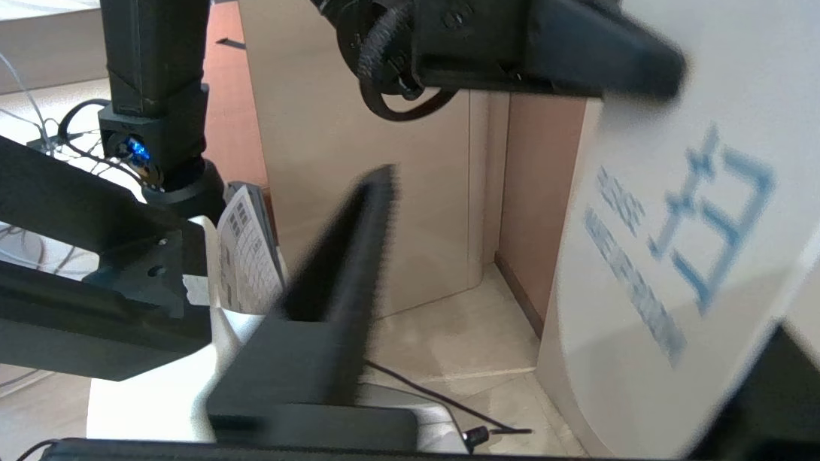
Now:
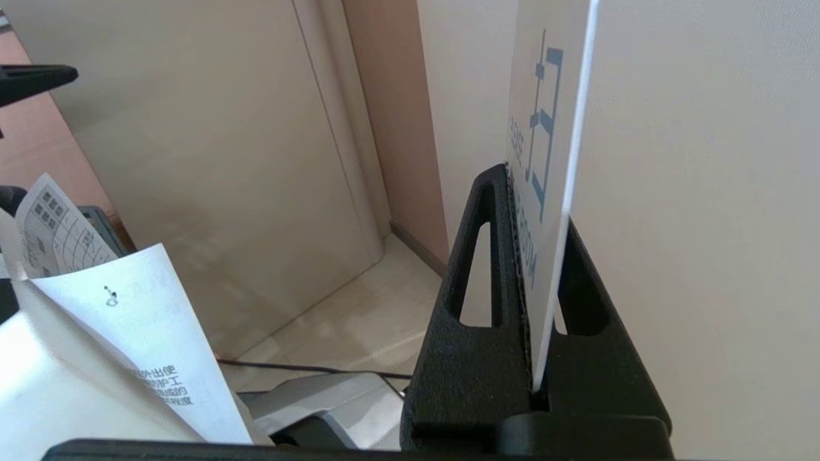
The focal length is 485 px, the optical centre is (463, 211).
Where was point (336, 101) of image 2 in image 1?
[482, 131]
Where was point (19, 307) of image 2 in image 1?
[211, 336]
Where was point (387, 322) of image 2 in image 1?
[467, 349]
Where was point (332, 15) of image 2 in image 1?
hidden
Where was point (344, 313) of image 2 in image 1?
[429, 326]
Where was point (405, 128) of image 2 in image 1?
[540, 173]
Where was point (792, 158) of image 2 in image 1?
out of view
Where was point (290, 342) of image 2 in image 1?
[374, 337]
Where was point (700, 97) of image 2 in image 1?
out of view
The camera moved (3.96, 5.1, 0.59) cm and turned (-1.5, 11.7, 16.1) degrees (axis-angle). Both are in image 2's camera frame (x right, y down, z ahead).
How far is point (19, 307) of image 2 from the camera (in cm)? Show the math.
Match in image 1: (211, 336)
Lens distortion: small
With the camera's turn undone = (211, 336) rotated by (1.5, -11.7, -16.1) degrees = (124, 426)
Disparity in y = 426 - 307 = 119 px
Pixels from centre = 426 - 211 = 215 px
Depth = (focal length * move down - pixels from centre * move ahead) / disparity = (485 * 5.1 - 215 * 0.59) / 119 = (2473.5 - 126.85) / 119 = 2346.65 / 119 = 19.7 cm
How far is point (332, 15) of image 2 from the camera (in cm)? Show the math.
Match in image 1: hidden, so can't triangulate
Depth by eye ~ 84.9 cm
